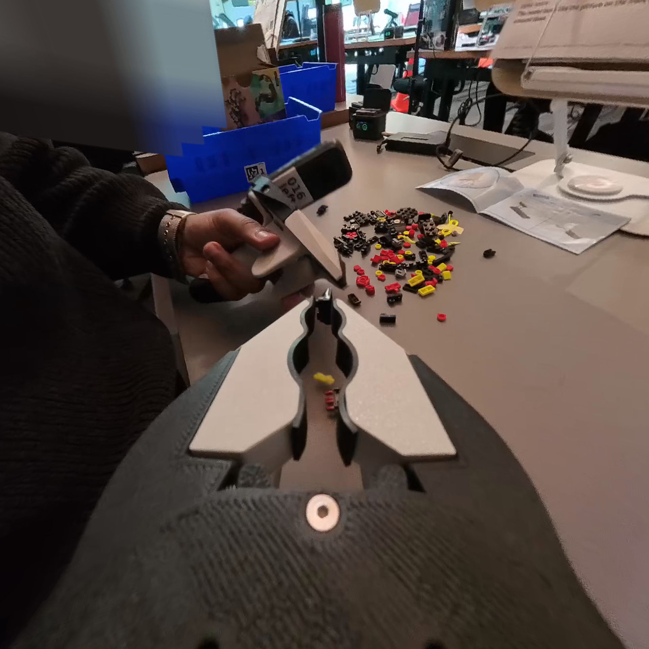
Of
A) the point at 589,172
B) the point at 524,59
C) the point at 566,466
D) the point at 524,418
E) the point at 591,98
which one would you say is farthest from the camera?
the point at 589,172

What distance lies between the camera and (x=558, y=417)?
19.7 centimetres

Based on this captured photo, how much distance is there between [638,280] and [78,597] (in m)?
0.440

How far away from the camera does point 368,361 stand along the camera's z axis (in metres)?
0.091

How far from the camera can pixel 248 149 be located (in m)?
0.484

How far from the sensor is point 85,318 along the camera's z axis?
0.736 ft

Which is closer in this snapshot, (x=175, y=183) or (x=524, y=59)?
(x=524, y=59)

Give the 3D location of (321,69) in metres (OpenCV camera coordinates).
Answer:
(-0.007, -0.692, 0.739)

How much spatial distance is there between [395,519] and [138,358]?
0.257m

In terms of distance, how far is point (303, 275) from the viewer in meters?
0.228

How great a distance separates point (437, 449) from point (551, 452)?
18.1 cm

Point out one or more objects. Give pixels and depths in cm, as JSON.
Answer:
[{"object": "instruction booklet", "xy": [526, 210], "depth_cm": 38.1}, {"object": "blue bin", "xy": [245, 158], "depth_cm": 49.5}]

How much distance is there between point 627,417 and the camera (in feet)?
0.629

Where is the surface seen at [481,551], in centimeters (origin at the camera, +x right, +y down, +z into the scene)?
(2.6, 3.8, 4.5)

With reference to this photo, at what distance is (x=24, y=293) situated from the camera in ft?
0.591

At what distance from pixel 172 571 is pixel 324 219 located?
44.1 centimetres

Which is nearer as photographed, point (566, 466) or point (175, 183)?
point (566, 466)

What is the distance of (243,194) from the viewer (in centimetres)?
53.1
